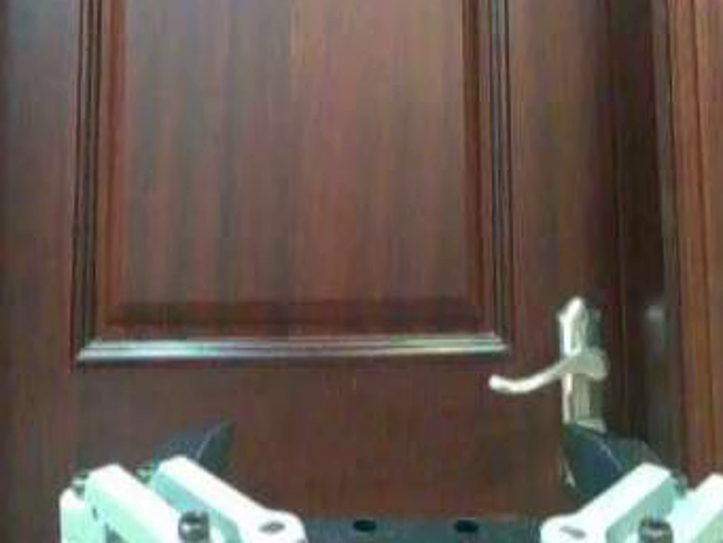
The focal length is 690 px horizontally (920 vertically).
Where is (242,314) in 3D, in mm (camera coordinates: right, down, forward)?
(-121, 33, 718)

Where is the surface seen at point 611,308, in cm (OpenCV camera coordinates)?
(26.2, 2.8, 72.2)

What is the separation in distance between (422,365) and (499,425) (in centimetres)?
9.1

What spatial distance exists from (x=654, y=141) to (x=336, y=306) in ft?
1.101

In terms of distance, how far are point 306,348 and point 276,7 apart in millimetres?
274

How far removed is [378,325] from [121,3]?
0.374 meters

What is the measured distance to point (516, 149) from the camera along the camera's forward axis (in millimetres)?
729

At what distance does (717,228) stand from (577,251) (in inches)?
5.71

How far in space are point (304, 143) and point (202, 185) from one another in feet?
0.365

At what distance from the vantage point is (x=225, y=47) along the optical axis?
2.390 feet

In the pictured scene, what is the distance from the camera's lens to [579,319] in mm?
718

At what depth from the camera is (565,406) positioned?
2.348ft

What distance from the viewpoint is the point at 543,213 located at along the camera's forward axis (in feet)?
2.388

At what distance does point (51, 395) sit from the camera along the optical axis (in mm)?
706

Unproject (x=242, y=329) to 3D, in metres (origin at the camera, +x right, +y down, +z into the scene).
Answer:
(-0.121, 0.044, 0.718)

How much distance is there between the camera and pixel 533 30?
2.406ft

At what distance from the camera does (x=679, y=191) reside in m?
0.624

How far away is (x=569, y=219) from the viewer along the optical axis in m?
0.728
